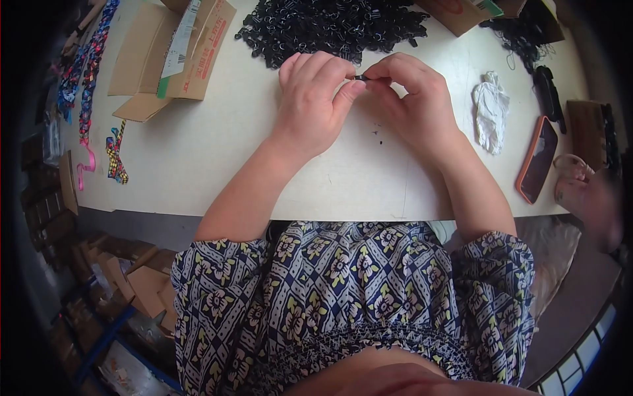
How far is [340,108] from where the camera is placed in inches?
7.16

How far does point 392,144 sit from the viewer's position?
25.2 centimetres

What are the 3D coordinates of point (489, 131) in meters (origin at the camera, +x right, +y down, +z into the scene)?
(0.242, -0.100, 0.212)

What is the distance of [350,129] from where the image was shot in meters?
0.250

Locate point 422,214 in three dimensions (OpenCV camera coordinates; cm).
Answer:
(14.5, 2.2, 27.8)

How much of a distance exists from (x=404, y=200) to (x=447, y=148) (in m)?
0.117

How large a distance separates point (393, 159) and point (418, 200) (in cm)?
7.1

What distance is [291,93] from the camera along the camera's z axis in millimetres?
176

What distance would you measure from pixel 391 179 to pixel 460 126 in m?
0.135

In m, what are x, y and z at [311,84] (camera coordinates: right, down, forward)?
(-0.012, -0.104, 0.162)

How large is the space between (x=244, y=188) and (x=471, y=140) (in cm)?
31.8

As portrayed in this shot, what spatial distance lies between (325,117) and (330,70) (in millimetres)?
46

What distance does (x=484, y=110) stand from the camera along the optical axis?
0.203 metres

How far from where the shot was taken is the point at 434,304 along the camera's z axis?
18.4cm

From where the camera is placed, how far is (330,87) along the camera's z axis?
0.162m

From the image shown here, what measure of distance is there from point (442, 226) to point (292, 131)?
16.99 inches

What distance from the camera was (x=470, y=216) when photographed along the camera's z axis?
0.674 feet

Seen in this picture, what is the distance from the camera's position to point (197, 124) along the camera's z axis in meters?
0.266
